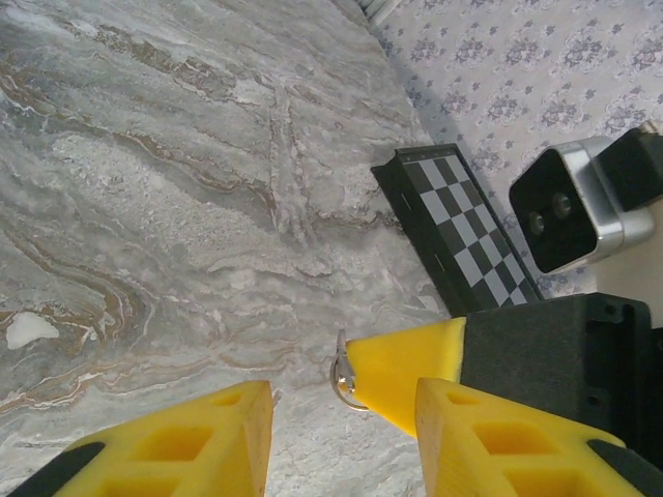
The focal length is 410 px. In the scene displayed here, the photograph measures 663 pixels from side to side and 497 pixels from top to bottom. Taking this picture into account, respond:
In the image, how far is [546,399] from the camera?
101 millimetres

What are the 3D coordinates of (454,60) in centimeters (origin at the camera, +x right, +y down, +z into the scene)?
(20.4, -32.7, 70.1)

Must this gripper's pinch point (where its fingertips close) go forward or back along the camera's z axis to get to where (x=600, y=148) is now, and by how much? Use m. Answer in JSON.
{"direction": "forward", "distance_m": 0.044}

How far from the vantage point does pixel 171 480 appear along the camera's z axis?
0.057 metres

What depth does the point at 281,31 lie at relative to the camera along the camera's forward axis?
0.493 metres

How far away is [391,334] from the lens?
0.381 feet

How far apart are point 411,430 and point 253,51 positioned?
0.439 meters

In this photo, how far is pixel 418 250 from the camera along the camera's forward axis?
47.9 centimetres

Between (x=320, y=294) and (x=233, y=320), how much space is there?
3.48 inches

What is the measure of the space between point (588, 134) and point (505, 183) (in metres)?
0.139

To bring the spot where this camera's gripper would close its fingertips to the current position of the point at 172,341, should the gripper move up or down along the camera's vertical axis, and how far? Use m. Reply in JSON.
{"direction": "down", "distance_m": 0.022}

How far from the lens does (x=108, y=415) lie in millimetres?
213

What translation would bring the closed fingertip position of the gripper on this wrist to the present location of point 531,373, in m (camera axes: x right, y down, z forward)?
(0.049, -0.003, 0.011)

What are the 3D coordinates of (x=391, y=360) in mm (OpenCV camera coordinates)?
(15, 31, 113)

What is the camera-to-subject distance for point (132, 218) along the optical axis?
0.267 m

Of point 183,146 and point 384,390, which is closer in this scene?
point 384,390

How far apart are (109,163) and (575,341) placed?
28.6 centimetres

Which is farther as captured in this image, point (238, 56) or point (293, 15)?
point (293, 15)

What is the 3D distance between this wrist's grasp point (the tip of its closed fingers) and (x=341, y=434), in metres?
0.236

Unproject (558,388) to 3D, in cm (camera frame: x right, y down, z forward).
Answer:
(5.6, 3.5, 10.2)

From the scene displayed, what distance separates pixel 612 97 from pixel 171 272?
0.627 m

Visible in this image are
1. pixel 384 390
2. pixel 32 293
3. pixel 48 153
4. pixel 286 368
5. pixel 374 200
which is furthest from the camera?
pixel 374 200

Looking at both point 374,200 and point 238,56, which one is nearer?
point 238,56

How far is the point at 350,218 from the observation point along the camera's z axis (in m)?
0.425

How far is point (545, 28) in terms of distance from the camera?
60.6 cm

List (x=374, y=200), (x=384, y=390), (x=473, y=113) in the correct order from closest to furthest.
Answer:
1. (x=384, y=390)
2. (x=374, y=200)
3. (x=473, y=113)

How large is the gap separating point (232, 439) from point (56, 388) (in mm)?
190
